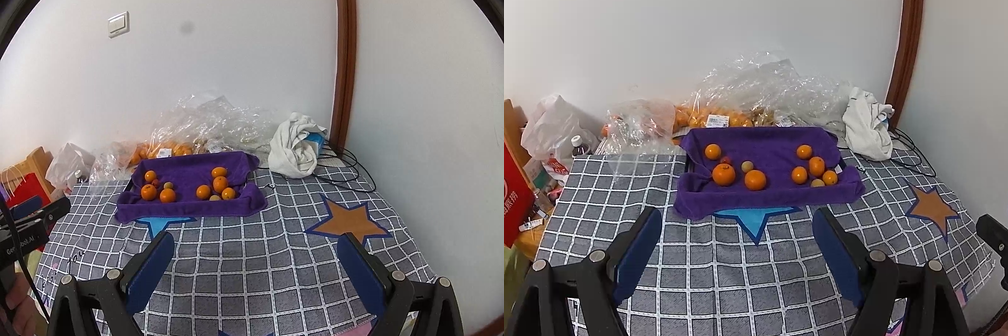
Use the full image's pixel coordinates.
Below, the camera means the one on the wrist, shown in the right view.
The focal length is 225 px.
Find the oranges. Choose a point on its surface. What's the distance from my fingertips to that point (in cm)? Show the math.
Where the fingertips would meet: pixel (737, 209), depth: about 13.1 cm
Oranges: pixel (755, 179), depth: about 40.4 cm
Forward = object depth - fingertip depth = 40.4 - 13.1 = 27.3 cm
Right of the fingertips: about 3.2 cm
Down from the fingertips: about 1.9 cm
Total distance = sqrt(forward^2 + right^2 + down^2) = sqrt(27.3^2 + 3.2^2 + 1.9^2) = 27.6 cm
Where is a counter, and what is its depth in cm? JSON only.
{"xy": [726, 265], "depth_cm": 29.1}
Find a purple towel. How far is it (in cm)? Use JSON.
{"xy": [767, 199], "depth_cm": 37.6}
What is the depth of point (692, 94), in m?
0.616
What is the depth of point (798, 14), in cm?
53.3
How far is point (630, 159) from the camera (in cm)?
45.9
